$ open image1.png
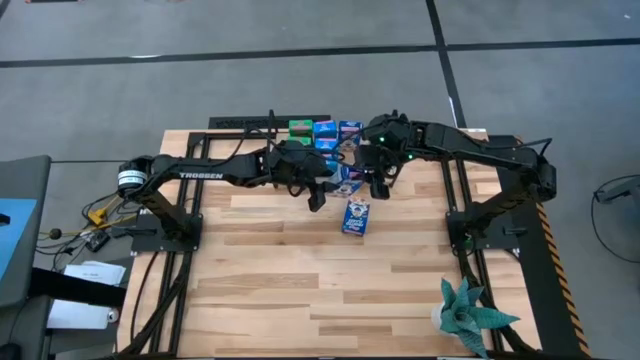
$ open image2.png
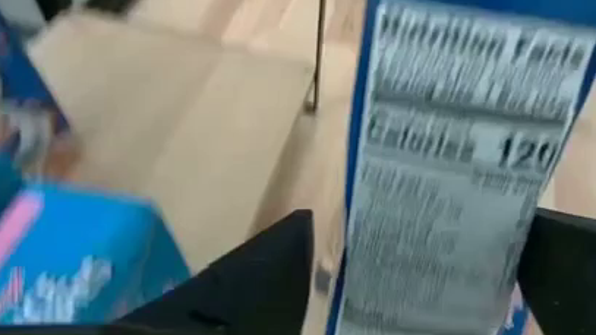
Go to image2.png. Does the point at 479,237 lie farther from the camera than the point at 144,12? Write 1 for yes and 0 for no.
0
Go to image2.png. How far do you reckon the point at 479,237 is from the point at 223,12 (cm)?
~41.6 centimetres
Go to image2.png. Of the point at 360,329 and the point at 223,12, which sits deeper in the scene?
The point at 223,12
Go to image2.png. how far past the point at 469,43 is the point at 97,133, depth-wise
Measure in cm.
~25.1 centimetres
